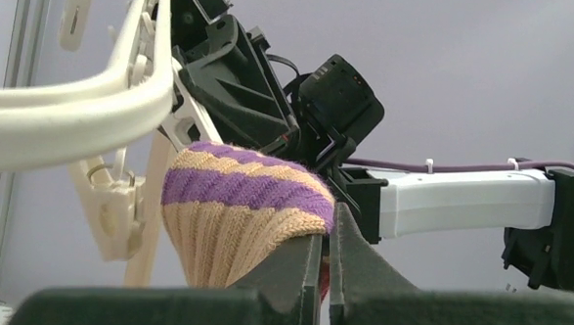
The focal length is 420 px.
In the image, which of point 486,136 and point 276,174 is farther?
point 486,136

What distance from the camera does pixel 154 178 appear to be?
445 mm

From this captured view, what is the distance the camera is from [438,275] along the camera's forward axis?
2.505 feet

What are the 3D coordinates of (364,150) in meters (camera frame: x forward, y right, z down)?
(0.761, 0.143, -0.022)

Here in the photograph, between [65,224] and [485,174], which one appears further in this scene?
[65,224]

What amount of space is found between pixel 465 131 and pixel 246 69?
58.4cm

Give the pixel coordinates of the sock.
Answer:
(242, 211)

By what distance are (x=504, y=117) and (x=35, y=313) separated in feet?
2.704

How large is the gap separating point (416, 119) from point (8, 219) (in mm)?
756

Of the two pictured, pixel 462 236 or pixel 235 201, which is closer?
pixel 235 201

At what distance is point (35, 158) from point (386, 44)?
71.2cm

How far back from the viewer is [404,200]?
1.224 feet

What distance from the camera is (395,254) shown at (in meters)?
0.762

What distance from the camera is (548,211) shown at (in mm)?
388

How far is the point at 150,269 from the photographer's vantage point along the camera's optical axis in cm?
46.5

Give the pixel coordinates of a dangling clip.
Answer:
(113, 205)

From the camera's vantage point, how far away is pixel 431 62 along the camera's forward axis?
73.2cm

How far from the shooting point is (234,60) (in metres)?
0.269

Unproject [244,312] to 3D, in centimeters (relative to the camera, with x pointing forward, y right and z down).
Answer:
(3.3, -0.3, 1.2)
